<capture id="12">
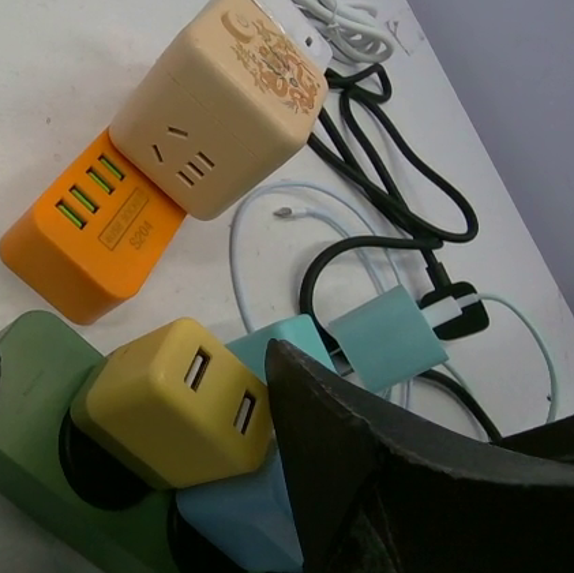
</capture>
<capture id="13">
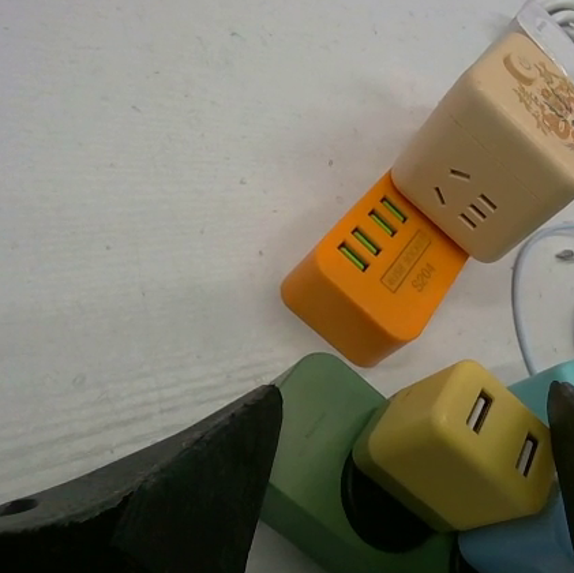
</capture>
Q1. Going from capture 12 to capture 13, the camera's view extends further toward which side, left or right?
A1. left

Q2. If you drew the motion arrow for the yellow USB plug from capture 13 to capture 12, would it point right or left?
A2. left

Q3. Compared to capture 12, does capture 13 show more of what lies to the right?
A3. no

